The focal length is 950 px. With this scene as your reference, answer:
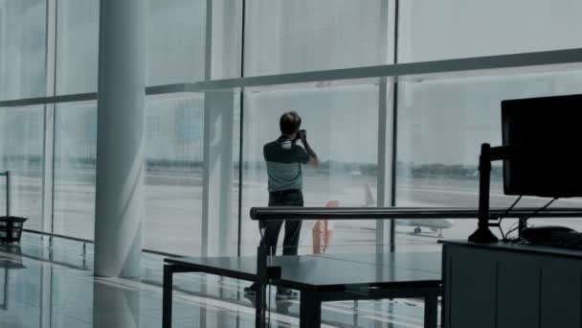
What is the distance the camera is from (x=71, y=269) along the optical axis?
10.4 meters

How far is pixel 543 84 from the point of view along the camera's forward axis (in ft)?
24.8

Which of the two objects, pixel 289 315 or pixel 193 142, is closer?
pixel 289 315

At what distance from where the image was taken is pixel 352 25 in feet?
29.2

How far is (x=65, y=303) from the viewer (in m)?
7.93

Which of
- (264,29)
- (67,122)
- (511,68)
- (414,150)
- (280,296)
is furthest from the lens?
(67,122)

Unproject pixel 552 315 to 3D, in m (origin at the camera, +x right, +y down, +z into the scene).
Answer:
(0.74, 0.43, 2.69)

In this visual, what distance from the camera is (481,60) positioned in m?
7.22

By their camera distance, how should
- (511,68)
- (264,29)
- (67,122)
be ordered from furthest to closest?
(67,122), (264,29), (511,68)

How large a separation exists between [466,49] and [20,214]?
9901mm

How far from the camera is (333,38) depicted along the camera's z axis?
910 centimetres

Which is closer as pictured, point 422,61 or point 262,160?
point 422,61

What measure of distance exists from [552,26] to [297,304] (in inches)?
178

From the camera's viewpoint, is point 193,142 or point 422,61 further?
point 193,142

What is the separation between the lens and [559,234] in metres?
2.94

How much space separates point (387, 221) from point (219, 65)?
304cm

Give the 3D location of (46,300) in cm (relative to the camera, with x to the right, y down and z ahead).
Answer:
(-207, 115, 807)

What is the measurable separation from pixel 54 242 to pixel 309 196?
5.49m

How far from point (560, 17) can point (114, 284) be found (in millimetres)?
4781

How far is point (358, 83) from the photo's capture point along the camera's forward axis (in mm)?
8797

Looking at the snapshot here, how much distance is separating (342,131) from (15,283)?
11.3ft

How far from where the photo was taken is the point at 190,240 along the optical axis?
11.2 m

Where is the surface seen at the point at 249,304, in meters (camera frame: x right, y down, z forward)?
(-0.36, 1.20, 8.14)
